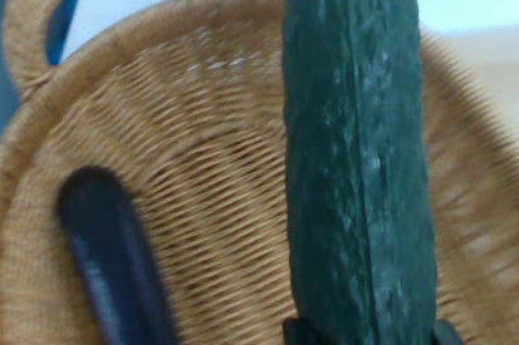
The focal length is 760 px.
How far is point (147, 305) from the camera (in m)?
0.38
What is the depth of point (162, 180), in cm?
43.0
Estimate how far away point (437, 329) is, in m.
0.17
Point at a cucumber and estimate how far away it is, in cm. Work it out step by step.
Pixel: (361, 237)
Opposite edges: (287, 205), (427, 195)
Apparent size = sqrt((427 - 287)^2 + (205 - 195)^2) = 140 px
True size: about 3.1 cm
Distance = focal length * true size / apparent size = 760 * 3.1 / 140 = 16.8 cm
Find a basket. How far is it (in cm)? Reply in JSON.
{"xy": [169, 102], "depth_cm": 42.2}
